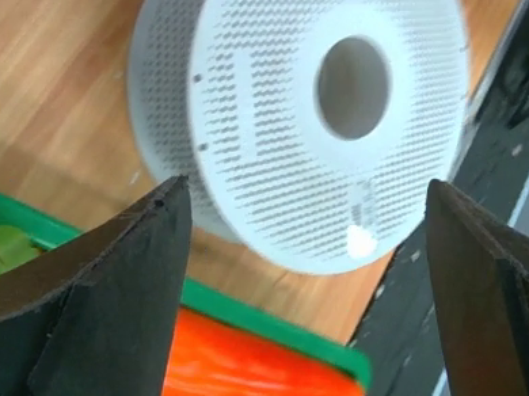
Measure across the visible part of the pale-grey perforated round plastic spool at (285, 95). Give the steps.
Real span ~ 20.7 cm
Endpoints: (137, 142), (466, 40)
Span in pixels = sqrt((466 - 137)**2 + (142 - 40)**2) = 344 px
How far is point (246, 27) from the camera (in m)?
0.263
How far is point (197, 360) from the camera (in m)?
0.249
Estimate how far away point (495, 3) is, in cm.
50.4
